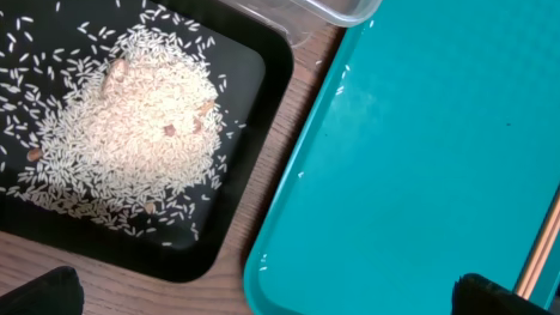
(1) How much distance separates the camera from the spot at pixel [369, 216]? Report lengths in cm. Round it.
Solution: 34 cm
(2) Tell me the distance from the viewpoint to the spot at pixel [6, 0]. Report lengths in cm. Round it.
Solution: 25 cm
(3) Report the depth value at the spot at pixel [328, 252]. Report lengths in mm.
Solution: 335 mm
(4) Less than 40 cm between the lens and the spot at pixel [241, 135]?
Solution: yes
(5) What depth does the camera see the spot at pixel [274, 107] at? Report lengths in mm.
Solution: 297 mm
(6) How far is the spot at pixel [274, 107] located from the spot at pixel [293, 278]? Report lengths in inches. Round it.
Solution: 6 in
